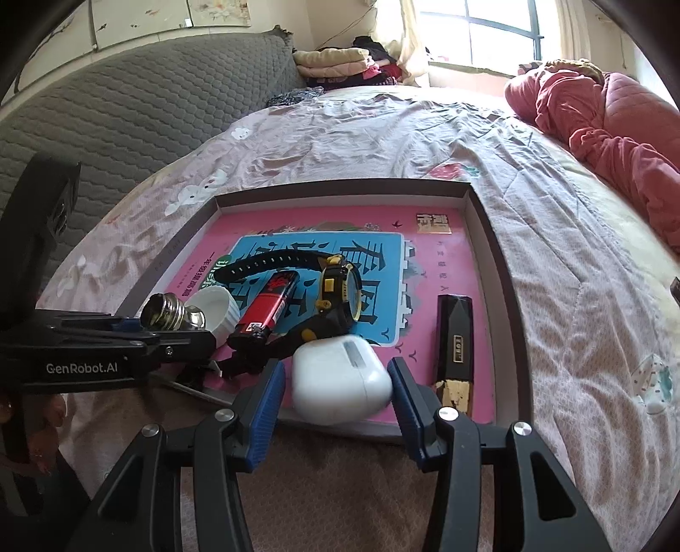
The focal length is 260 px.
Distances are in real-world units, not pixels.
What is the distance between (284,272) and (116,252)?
13.82 inches

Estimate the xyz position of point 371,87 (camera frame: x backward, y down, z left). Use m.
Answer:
(-1.200, -1.274, -0.208)

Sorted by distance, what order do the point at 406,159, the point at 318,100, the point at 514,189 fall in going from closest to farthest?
the point at 514,189 → the point at 406,159 → the point at 318,100

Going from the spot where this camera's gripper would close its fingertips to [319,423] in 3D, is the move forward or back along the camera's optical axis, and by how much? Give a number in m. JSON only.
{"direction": "back", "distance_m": 0.032}

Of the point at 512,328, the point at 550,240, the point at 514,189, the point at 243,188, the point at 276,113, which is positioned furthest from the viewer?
the point at 276,113

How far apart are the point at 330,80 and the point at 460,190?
1.79m

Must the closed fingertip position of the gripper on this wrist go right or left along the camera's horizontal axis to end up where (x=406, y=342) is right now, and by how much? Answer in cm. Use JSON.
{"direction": "right", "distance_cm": 4.1}

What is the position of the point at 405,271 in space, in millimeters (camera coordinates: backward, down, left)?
(-193, -20, -51)

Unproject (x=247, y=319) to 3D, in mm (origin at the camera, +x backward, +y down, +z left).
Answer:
(-150, 14, 54)

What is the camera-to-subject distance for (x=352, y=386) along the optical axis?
3.85 inches

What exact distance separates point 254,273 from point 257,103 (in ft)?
4.30

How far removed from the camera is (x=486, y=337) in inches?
5.64

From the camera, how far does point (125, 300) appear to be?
0.19 m

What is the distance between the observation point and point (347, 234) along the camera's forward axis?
0.769ft

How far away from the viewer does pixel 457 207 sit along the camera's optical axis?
0.777 ft

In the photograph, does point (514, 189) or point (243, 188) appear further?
point (243, 188)

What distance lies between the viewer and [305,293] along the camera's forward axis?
0.633ft

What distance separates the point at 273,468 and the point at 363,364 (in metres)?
0.08

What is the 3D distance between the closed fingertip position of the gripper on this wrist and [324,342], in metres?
0.02

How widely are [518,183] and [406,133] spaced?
0.25 m

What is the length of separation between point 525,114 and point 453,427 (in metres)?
1.02

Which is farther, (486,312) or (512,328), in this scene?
(486,312)

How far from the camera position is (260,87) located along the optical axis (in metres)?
1.00

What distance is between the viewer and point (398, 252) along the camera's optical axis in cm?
20.8

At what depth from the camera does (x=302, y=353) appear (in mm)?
123

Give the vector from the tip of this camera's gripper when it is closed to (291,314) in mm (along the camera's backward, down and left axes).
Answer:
(-52, -24, 33)

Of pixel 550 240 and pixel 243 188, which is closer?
pixel 550 240
